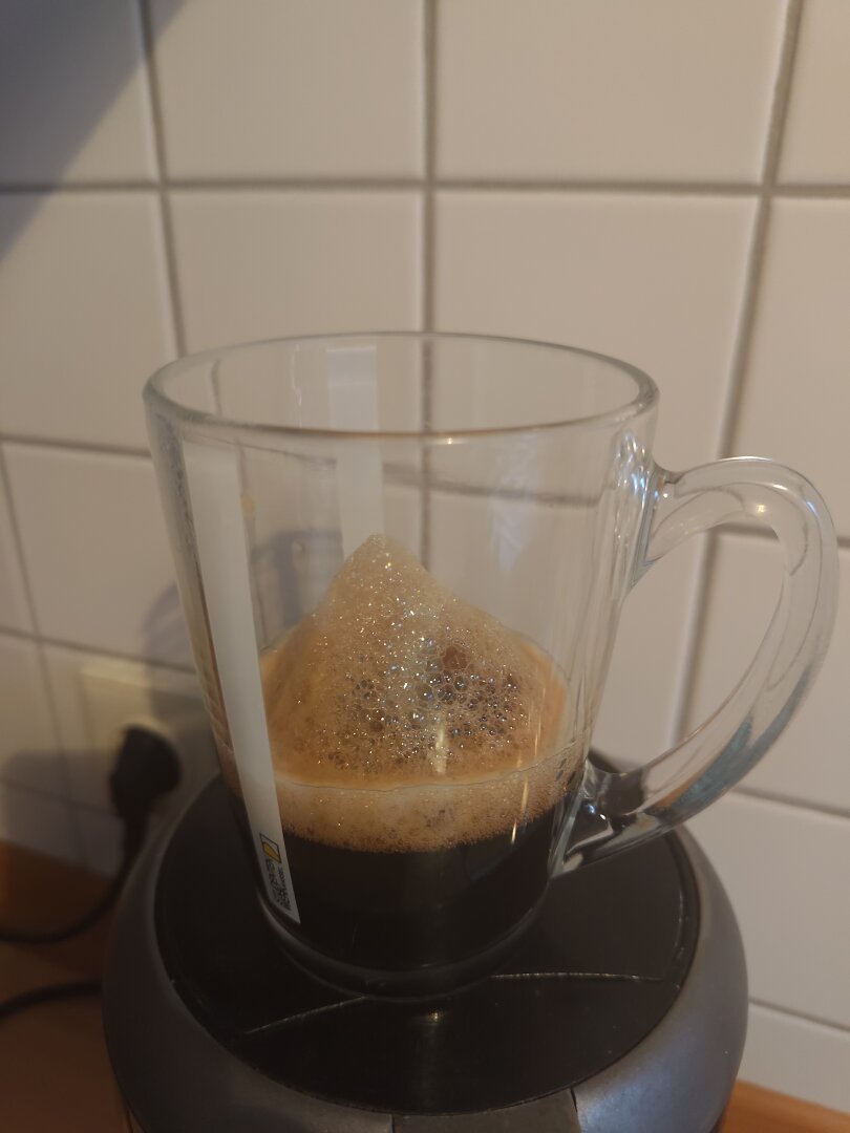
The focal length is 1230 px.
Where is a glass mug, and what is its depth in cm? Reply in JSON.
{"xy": [445, 627], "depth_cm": 21.4}
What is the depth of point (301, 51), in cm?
25.7
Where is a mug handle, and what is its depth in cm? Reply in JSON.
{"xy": [767, 671], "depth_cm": 21.2}
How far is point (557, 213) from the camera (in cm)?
25.1
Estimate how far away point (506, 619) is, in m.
0.223
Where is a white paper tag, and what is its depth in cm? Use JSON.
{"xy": [238, 655], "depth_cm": 20.3}
